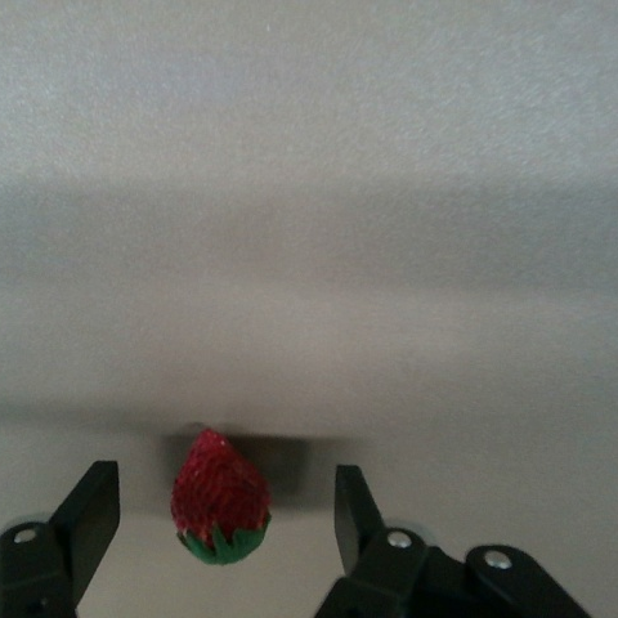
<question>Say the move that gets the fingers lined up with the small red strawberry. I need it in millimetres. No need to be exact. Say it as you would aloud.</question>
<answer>Zero millimetres to the left, nine millimetres up</answer>
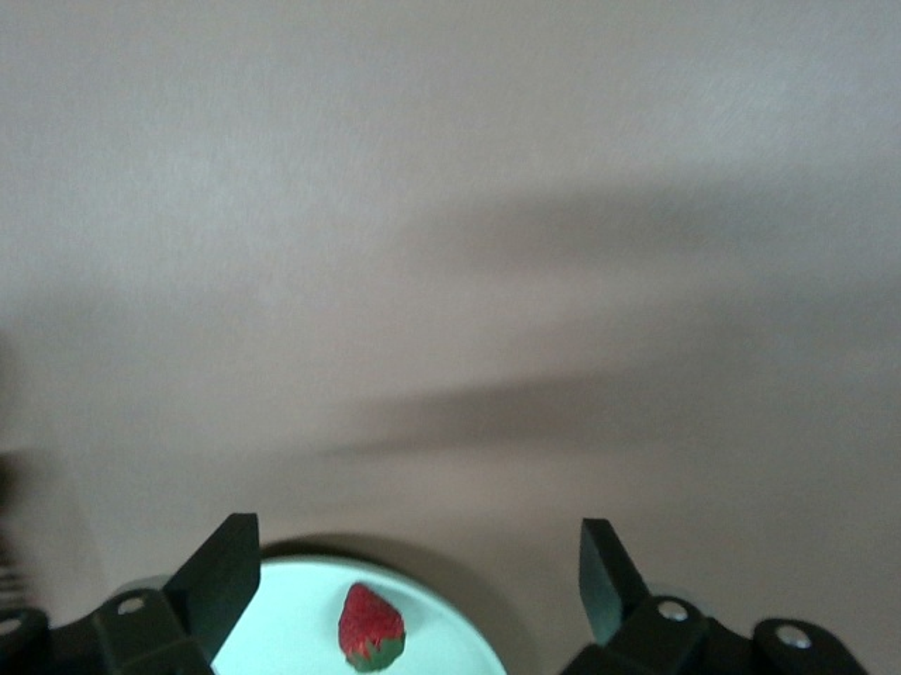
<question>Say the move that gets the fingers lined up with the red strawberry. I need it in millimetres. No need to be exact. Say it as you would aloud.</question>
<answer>Twenty-nine millimetres to the left, seventy-seven millimetres down</answer>
